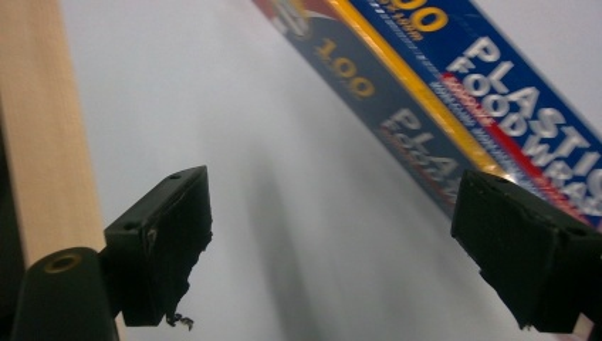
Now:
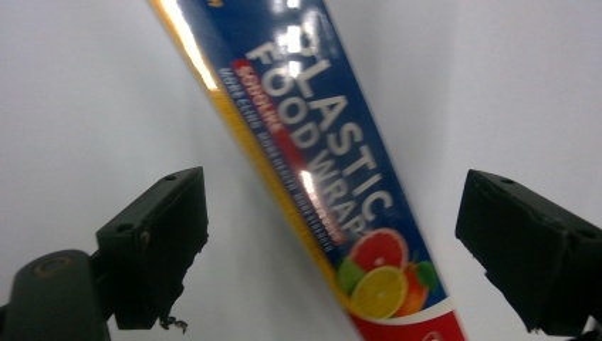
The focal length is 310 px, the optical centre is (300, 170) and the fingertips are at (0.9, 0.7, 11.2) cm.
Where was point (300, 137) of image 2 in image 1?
[509, 127]
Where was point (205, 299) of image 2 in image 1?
out of view
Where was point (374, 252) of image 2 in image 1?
out of view
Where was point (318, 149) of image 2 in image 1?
[526, 135]
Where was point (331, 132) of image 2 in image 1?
[534, 119]
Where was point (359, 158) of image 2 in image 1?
[568, 138]
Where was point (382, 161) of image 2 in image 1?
[592, 139]
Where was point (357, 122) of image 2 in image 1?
[554, 107]
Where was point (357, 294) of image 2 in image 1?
out of view
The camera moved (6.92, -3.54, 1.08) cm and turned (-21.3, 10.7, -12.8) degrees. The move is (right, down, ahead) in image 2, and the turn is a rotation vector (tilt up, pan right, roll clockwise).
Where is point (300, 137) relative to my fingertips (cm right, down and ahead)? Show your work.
Match in image 1: (509, 127)
Lens distortion: small
Without the rotation = (509, 127) rotated by (21.3, -10.7, 12.8) degrees = (465, 53)
Disparity in x = 465 - 300 = 165 px
Pixels from centre = 465 - 300 = 165 px
Depth = (focal length * move right - pixels from centre * move ahead) / disparity = (310 * 6.92 - 165 * 1.08) / 165 = (2145.2 - 178.2) / 165 = 1967 / 165 = 11.9 cm
Right of the camera = (x - centre x) * depth / focal length = (300 - 300) * 11.9 / 310 = 0.0 cm
Down from the camera = (y - centre y) * depth / focal length = (137 - 170) * 11.9 / 310 = -1.3 cm
From the fingertips = (right, down, depth) - fingertips = (0.0, -1.3, 11.9) - (0.9, 0.7, 11.2) = (-0.9, -2.0, 0.7) cm
Between the fingers? maybe
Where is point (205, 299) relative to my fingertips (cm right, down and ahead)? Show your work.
Match in image 1: out of view, so can't triangulate
Estimated depth ~ 18.4 cm
Right of the camera = (x - centre x) * depth / focal length = (205 - 300) * 18.4 / 310 = -5.6 cm
Down from the camera = (y - centre y) * depth / focal length = (299 - 170) * 18.4 / 310 = 7.7 cm
From the fingertips = (right, down, depth) - fingertips = (-5.6, 7.7, 18.4) - (0.9, 0.7, 11.2) = (-6.5, 7.0, 7.2) cm
Between the fingers? no
